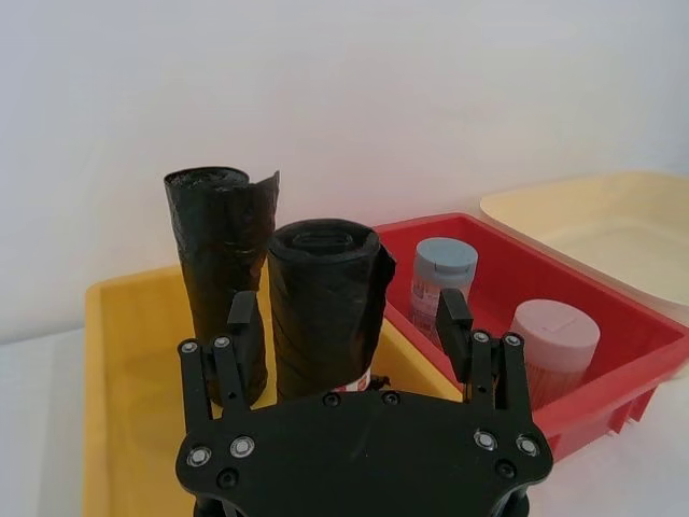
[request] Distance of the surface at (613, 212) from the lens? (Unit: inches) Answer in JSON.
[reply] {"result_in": 26.2}
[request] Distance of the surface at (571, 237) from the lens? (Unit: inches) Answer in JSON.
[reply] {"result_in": 24.2}
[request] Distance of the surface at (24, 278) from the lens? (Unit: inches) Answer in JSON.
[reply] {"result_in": 14.7}
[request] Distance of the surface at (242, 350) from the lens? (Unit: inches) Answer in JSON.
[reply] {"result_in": 6.0}
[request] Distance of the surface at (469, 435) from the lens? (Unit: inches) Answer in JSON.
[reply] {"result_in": 4.4}
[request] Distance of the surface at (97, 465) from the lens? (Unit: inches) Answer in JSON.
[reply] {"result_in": 8.2}
